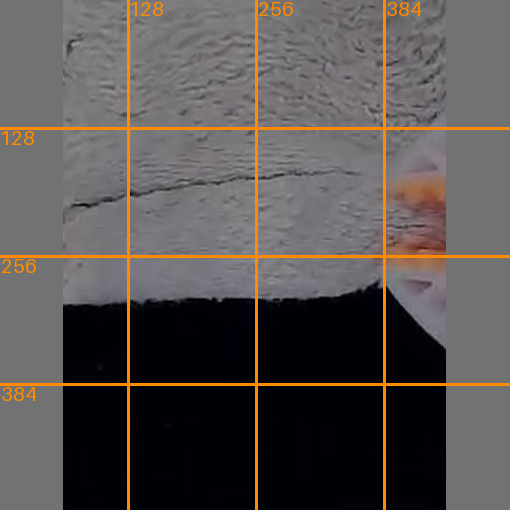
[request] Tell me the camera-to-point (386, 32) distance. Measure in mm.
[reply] ~157mm
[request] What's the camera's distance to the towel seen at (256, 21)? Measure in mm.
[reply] ~162mm
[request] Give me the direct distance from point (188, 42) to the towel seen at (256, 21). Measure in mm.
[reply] ~11mm
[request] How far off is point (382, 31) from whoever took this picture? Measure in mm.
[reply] ~157mm
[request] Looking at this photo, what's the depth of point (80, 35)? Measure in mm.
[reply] ~170mm
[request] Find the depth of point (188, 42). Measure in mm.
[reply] ~164mm
